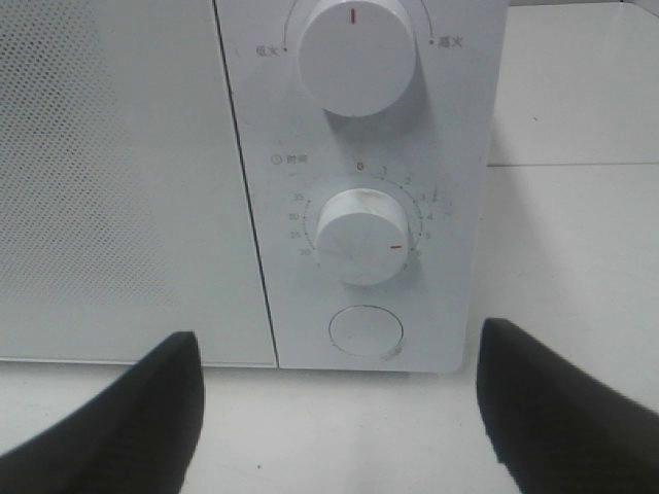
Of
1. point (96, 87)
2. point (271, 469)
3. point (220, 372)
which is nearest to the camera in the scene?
point (96, 87)

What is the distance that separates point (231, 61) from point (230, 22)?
0.043 feet

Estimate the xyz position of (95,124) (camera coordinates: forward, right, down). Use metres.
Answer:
(0.202, -0.091, -0.041)

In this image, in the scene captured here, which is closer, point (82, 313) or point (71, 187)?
point (71, 187)

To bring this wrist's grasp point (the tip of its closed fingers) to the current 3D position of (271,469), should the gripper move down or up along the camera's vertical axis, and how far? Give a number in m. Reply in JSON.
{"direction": "down", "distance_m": 0.080}

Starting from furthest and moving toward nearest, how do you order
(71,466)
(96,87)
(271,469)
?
(271,469), (96,87), (71,466)

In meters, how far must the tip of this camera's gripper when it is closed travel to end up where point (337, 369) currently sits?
0.173

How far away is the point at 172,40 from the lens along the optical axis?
0.180 m

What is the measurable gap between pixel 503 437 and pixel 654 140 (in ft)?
1.749

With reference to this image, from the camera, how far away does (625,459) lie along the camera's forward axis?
7.2 centimetres

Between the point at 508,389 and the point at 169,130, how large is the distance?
0.154 metres

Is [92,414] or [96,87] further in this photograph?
[96,87]

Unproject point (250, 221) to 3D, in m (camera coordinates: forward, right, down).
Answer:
(0.220, -0.034, -0.003)

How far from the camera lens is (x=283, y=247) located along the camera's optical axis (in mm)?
224

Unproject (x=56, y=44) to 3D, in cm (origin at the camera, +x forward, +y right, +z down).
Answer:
(18.5, -9.7, -6.5)

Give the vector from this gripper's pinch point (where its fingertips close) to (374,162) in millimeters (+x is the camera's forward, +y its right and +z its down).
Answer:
(75, 17, -56)

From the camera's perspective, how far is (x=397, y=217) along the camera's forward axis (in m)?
0.197

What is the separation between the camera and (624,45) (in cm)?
80.5

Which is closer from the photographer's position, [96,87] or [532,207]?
[96,87]

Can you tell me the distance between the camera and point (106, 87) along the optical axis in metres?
0.193

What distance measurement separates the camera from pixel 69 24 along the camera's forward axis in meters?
0.180

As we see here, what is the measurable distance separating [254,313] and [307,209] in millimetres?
68

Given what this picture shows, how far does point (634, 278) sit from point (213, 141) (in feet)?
0.989

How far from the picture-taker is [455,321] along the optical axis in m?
0.241

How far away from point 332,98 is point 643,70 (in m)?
0.710

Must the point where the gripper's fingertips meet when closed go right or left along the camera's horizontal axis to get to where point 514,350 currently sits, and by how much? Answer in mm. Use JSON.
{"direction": "right", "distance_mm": 38}

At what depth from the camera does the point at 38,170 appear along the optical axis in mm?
216
